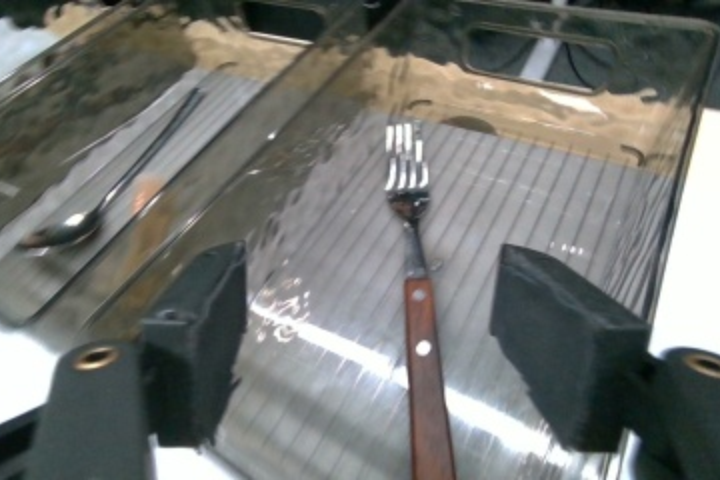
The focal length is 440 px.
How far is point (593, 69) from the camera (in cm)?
24.1
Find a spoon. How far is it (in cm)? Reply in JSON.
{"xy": [67, 233], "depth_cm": 27.1}
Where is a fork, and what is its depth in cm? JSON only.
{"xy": [409, 197], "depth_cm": 25.5}
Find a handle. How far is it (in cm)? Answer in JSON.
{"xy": [433, 455], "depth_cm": 16.5}
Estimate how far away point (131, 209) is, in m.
0.29
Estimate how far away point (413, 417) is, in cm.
17.5
